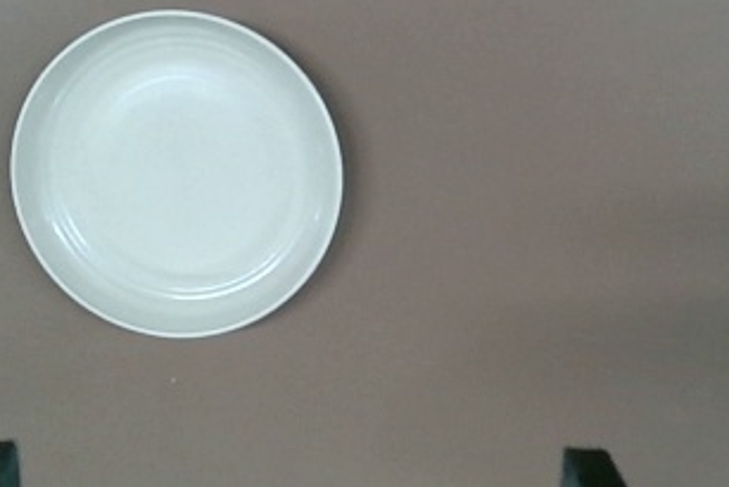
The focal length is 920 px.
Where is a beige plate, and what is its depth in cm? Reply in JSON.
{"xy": [174, 174], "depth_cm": 56.6}
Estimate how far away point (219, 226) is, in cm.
57.0
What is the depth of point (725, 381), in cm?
58.3
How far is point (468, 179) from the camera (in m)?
0.57
